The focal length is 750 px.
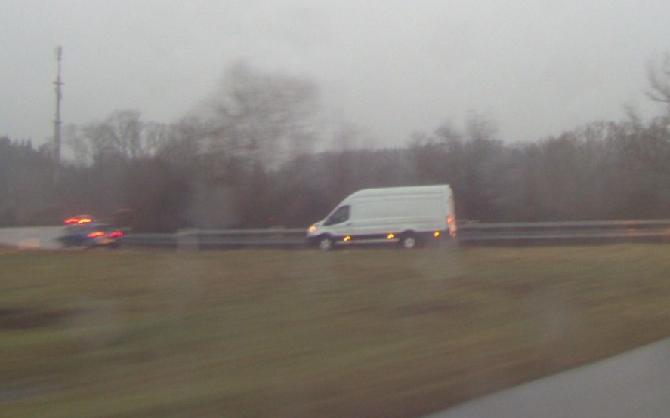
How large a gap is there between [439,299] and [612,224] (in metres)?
30.1

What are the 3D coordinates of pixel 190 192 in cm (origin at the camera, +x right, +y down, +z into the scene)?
(-946, -110, 4938)

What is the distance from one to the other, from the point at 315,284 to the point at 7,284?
23.6ft

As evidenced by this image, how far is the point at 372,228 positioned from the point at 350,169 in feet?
34.0

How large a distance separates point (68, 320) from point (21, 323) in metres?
0.73

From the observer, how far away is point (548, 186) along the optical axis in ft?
133

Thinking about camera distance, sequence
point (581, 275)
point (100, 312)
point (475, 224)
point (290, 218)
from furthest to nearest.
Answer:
point (290, 218)
point (475, 224)
point (581, 275)
point (100, 312)

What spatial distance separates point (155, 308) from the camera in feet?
36.8

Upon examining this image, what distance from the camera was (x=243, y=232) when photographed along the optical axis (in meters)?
45.2

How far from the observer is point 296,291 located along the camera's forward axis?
12.5 m

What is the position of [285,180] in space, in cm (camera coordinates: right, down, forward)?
(-293, -165, 4493)

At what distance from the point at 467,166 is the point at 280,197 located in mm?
11252

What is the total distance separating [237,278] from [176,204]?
113ft

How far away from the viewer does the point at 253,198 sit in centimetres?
4501

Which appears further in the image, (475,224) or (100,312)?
(475,224)

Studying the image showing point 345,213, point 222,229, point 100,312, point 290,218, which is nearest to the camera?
point 100,312

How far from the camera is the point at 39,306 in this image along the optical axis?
12.6m

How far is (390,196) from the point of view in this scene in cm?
3225

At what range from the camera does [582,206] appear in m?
38.2

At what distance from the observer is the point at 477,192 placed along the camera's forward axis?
42336 mm

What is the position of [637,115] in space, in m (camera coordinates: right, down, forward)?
(17.99, -5.34, 44.13)
